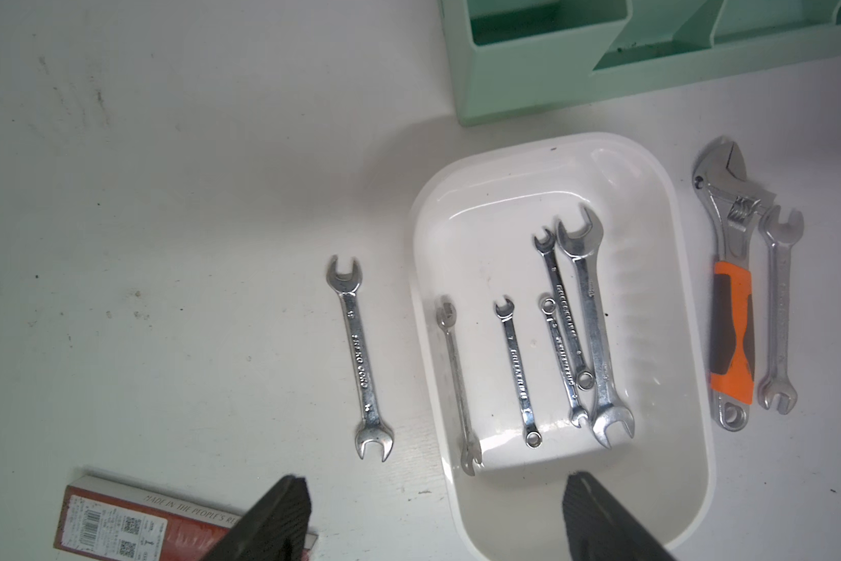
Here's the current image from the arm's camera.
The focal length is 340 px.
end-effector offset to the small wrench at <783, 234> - Right 26.7 centimetres / up 0.7 centimetres / forward 19.5 centimetres.
